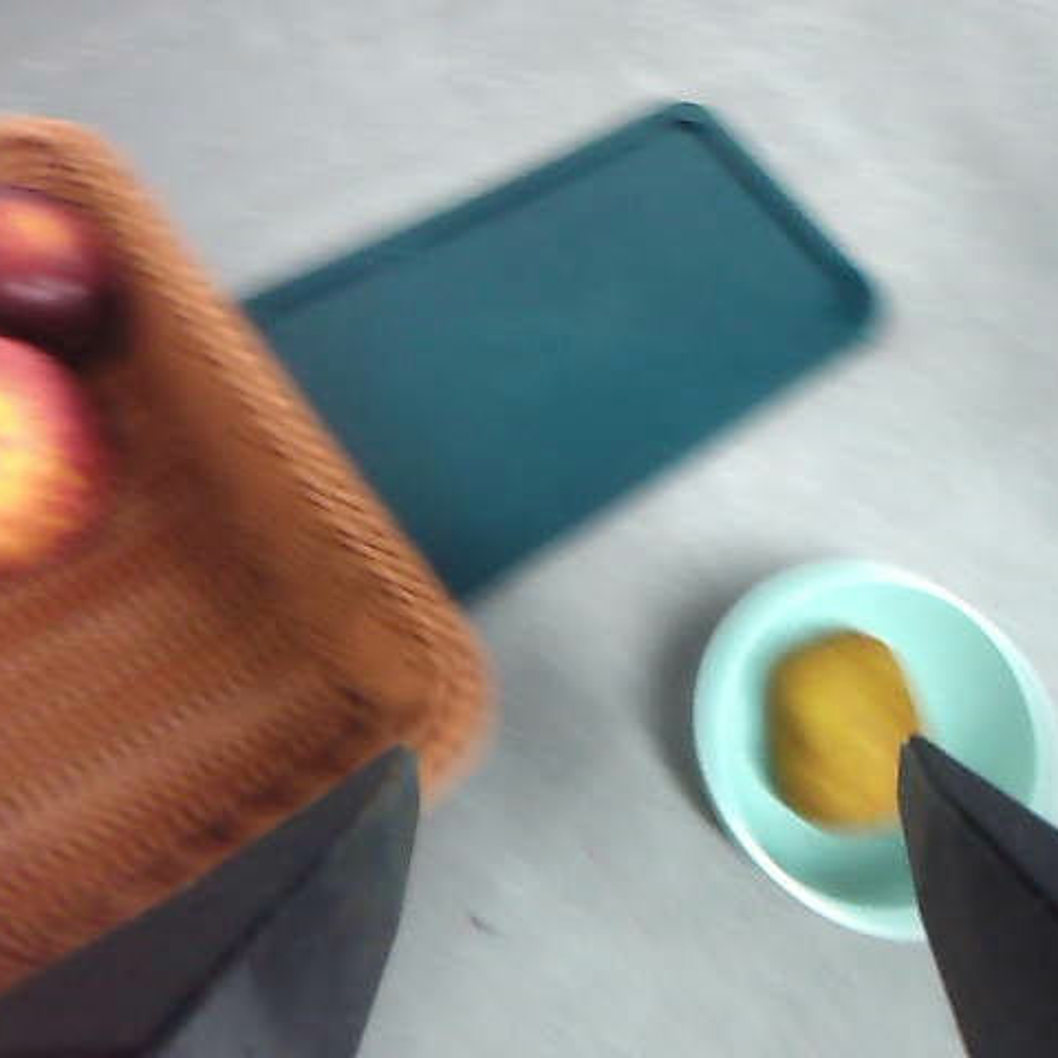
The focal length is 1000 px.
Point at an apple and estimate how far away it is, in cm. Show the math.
Position in the image: (25, 479)
Edge pixels: (25, 344), (25, 567)
Span in the image = 567 - 344 = 223 px
Actual span: about 7.0 cm
Depth = focal length * actual span / span in the image = 1000 * 7.0 / 223 = 31.4 cm
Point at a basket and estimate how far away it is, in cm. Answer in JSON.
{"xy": [157, 693], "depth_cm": 33.7}
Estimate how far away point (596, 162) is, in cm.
47.8
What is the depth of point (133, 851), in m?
0.316
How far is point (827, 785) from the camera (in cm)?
34.3
